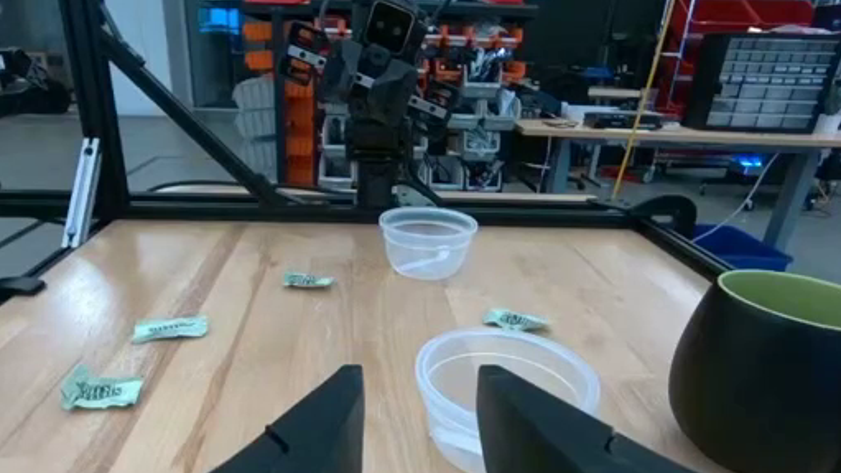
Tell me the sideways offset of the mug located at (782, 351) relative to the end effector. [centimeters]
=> Right 20 centimeters.
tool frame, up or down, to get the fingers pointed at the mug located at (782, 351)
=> Down.
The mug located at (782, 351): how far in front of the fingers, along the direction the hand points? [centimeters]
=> 15 centimeters.
